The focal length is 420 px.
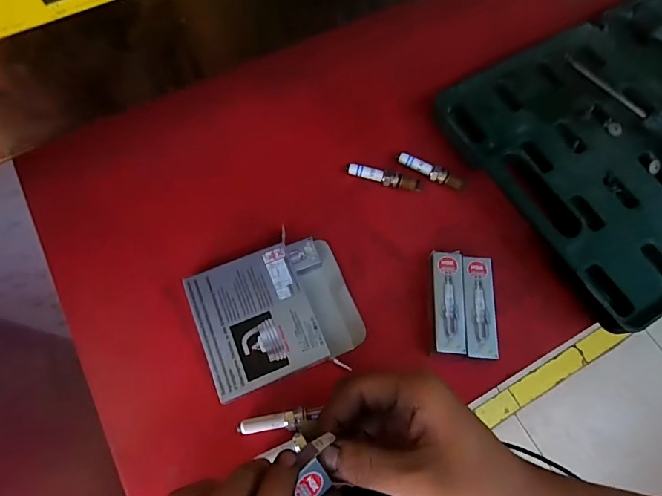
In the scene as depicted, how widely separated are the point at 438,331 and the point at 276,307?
13.1 centimetres

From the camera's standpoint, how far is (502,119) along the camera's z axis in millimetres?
415

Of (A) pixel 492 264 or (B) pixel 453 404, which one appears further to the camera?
(A) pixel 492 264

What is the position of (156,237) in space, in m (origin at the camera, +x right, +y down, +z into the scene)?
(-0.148, -0.009, 0.359)

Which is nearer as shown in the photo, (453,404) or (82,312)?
(453,404)

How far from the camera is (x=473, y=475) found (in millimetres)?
239

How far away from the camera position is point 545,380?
1468mm

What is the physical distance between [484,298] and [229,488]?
23.6cm

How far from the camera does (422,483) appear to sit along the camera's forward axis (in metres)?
0.234

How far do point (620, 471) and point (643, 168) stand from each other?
1574 mm

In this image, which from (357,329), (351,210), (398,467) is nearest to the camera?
(398,467)

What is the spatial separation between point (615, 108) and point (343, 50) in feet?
0.920

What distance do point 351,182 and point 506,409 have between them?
1.336 meters

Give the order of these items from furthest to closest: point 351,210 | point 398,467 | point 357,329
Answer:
point 351,210
point 357,329
point 398,467

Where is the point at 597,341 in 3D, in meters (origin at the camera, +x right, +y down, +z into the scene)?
(0.970, 0.339, 1.530)

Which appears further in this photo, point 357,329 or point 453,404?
point 357,329

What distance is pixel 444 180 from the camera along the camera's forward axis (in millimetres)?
398

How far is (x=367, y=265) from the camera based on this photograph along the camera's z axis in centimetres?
37.3

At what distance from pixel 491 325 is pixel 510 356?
0.039 metres

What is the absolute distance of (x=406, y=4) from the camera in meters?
0.491

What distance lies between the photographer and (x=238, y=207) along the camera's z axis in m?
0.379

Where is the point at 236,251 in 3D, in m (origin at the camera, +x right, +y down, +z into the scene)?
(-0.084, 0.003, 0.373)

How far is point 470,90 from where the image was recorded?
0.415m
